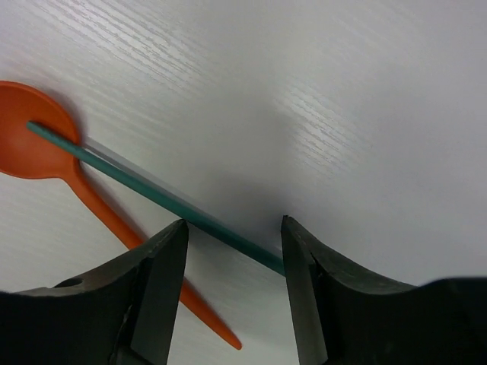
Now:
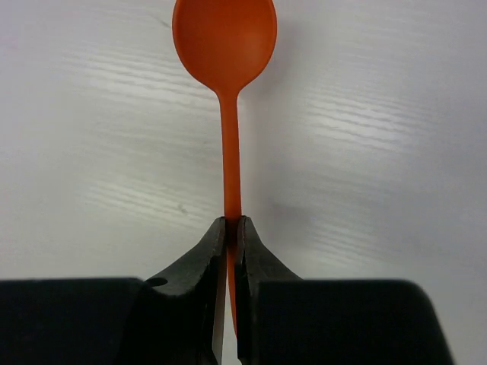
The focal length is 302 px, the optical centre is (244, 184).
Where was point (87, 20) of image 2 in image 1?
out of view
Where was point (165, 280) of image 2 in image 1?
on the gripper
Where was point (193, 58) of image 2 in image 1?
moved
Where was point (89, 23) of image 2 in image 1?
out of view
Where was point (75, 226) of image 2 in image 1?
out of view
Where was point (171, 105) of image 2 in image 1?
out of view
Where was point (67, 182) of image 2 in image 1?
out of view
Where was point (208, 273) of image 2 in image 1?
on the gripper
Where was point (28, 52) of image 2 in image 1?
out of view
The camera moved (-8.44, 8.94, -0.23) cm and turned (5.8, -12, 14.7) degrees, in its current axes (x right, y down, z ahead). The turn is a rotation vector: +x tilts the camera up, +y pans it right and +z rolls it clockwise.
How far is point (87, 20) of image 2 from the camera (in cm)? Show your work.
Match in image 1: out of view, so can't triangulate
Estimated depth ~ 17.3 cm
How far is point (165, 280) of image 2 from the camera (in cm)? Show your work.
Match in image 1: it moves with the camera, so can't triangulate
Estimated depth ~ 7.3 cm
